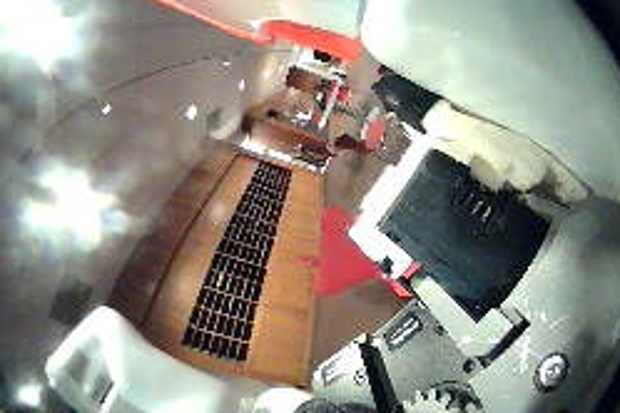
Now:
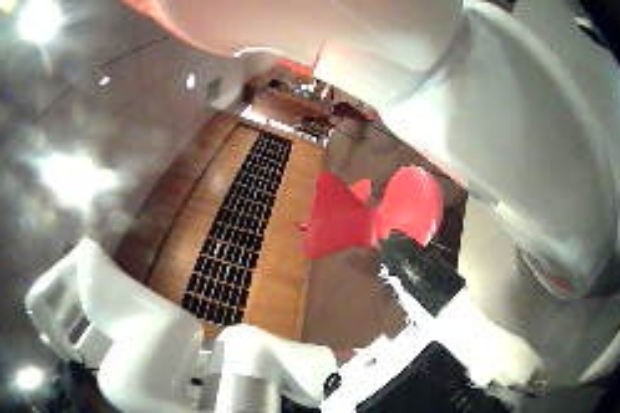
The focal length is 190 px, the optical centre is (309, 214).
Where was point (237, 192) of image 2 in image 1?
[239, 223]
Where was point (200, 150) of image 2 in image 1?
[200, 181]
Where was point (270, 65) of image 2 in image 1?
[267, 97]
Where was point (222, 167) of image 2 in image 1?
[223, 198]
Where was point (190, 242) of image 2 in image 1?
[192, 274]
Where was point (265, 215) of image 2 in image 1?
[267, 245]
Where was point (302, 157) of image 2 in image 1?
[302, 186]
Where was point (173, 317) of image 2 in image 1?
[218, 394]
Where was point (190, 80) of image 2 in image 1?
[190, 111]
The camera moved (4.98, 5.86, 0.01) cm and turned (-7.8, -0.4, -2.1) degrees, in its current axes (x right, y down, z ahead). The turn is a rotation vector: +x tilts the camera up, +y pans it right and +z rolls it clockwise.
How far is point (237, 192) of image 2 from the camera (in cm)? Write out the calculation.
In image 1: (239, 223)
Lens distortion: small
Corrected for the turn = (239, 223) rotated by (7.8, 0.4, 2.1) degrees = (240, 195)
Parallax in x = 240 - 237 = 3 px, too small to triangulate
Depth by eye ~ 316.4 cm
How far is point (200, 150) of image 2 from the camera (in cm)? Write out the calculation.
In image 1: (200, 181)
Lens distortion: too large to triangulate
Depth by eye ~ 323.6 cm
